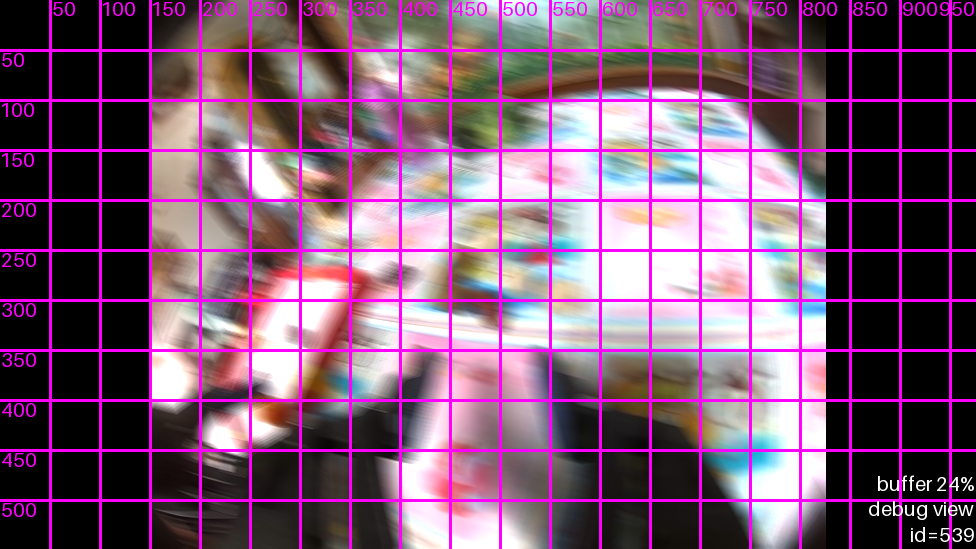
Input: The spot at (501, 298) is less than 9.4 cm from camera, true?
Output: no
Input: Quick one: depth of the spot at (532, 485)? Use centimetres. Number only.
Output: 10.1
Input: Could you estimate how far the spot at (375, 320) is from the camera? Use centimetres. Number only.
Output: 23.0
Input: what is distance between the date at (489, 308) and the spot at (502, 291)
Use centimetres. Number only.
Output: 2.6
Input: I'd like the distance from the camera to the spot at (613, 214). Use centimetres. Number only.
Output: 19.4
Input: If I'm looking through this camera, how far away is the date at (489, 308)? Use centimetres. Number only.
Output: 16.9
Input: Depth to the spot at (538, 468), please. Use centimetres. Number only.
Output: 10.6
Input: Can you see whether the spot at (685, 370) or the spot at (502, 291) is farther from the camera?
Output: spot at (502, 291)
